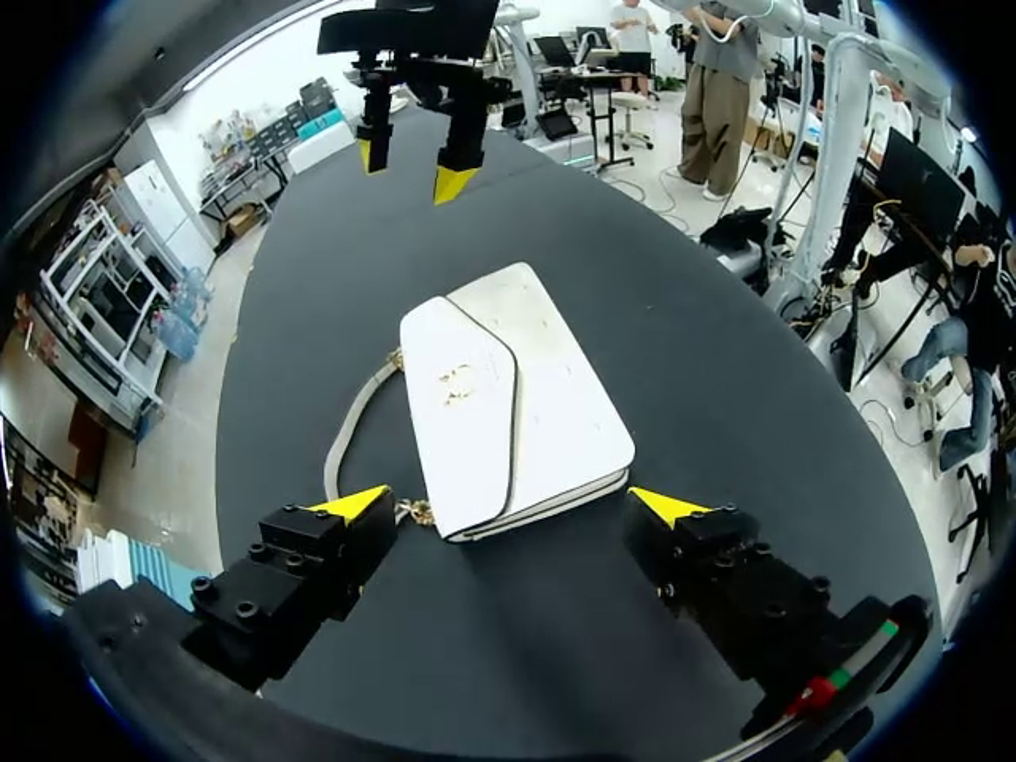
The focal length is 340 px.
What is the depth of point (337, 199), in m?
0.687
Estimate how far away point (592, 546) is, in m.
0.214
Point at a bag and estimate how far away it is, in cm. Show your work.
Location: (510, 399)
Opposite edges: (415, 437), (590, 367)
Span in pixels = sqrt((590 - 415)^2 + (437 - 367)^2) = 188 px
Actual span ≈ 13.4 cm
Distance from the camera = focal length * actual span / span in pixels = 340 * 13.4 / 188 = 24.2 cm
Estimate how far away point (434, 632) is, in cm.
19.7
